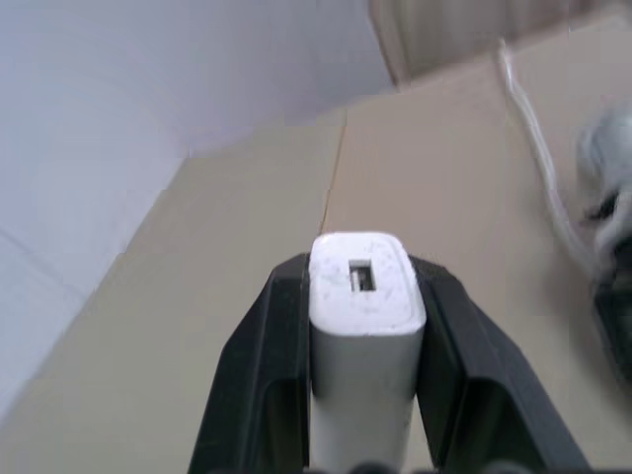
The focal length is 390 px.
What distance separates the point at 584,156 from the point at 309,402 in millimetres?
310

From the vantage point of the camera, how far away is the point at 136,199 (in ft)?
2.264

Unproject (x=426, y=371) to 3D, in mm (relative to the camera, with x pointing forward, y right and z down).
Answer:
(72, 20, 25)

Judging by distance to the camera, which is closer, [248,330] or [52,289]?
[248,330]

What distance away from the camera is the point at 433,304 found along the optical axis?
7.2 cm

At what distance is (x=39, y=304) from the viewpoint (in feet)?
1.699

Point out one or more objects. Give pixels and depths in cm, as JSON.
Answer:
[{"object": "charger", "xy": [362, 325], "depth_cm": 6.8}]

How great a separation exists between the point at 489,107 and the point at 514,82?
58 millimetres

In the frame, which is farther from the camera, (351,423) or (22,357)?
(22,357)

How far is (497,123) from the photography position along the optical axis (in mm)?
460

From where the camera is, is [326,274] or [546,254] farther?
[546,254]

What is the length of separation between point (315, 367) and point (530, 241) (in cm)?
30.7

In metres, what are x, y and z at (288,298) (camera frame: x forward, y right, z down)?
(0.073, -0.005, 0.011)

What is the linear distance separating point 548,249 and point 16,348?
0.604 metres

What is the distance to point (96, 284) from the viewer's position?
59.1 centimetres

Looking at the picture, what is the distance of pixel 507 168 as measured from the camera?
0.397m

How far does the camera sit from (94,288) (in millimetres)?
589

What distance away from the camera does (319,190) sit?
1.744ft
